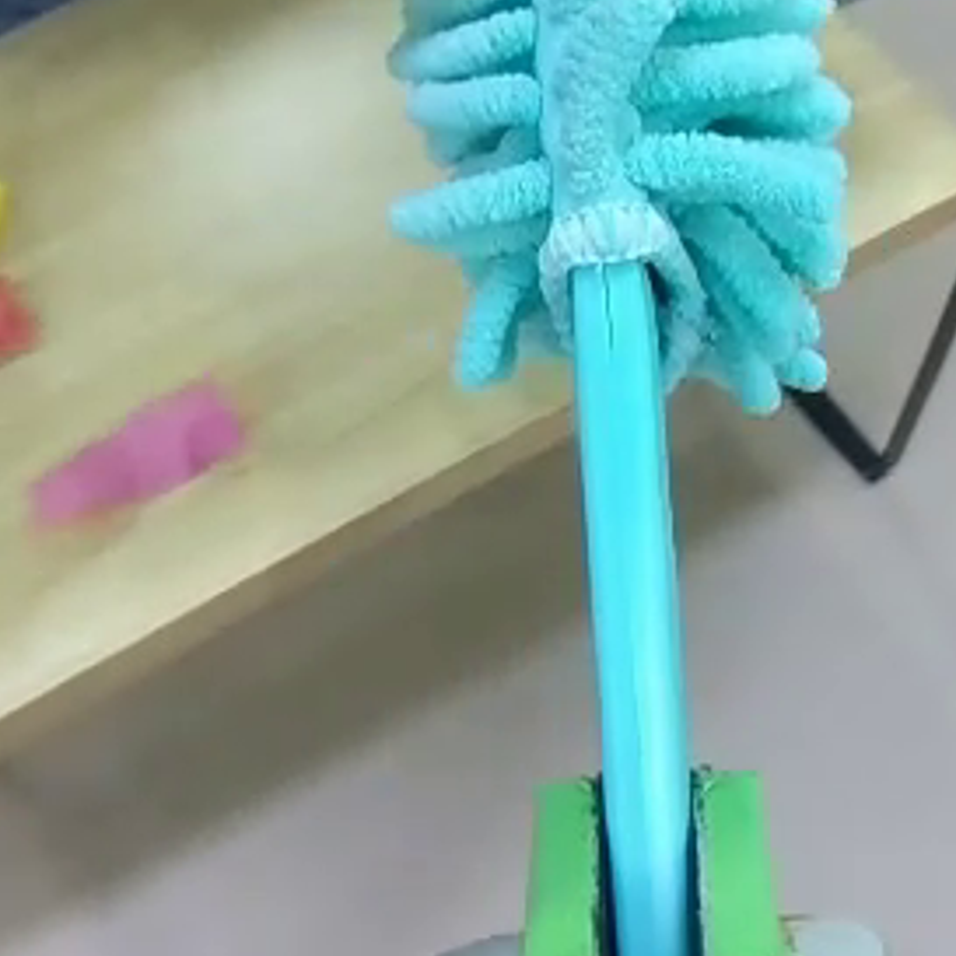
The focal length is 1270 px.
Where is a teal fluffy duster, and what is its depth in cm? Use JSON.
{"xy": [621, 96], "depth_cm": 14.1}
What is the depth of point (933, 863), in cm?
38.1
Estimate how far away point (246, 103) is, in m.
0.314
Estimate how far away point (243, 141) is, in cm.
30.7
